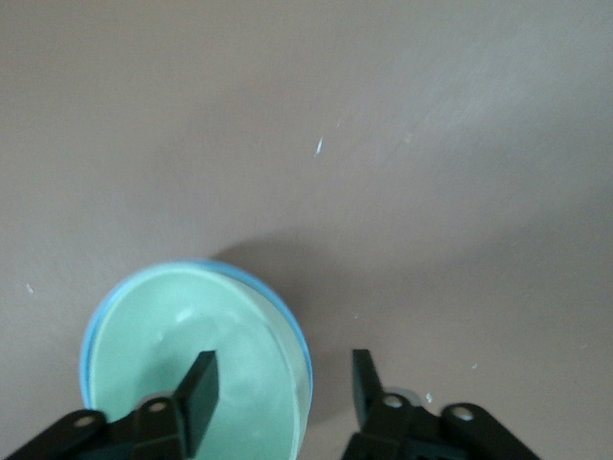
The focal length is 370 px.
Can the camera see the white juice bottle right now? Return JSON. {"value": false}
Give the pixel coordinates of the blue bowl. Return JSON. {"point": [287, 311]}
